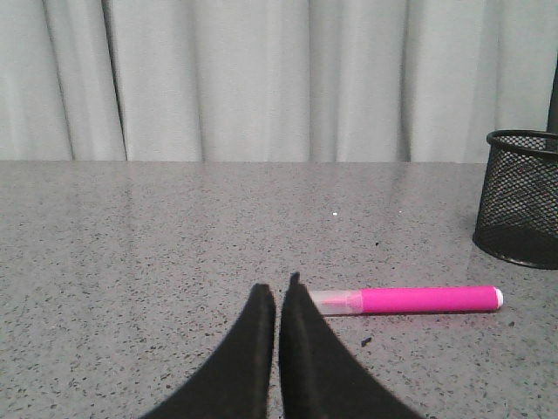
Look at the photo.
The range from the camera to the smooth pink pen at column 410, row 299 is 28.2 centimeters.
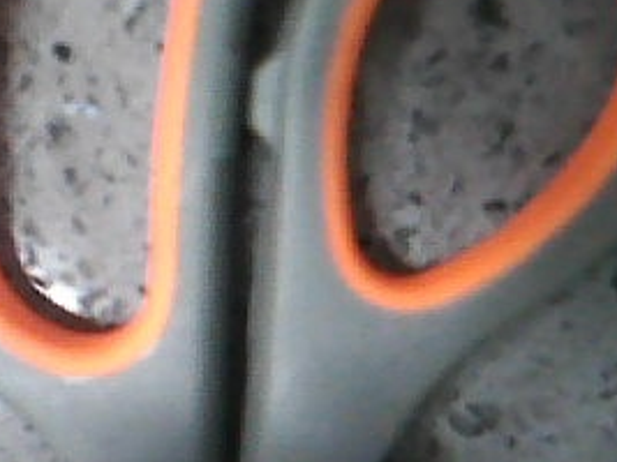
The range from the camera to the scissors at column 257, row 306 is 11.6 centimeters.
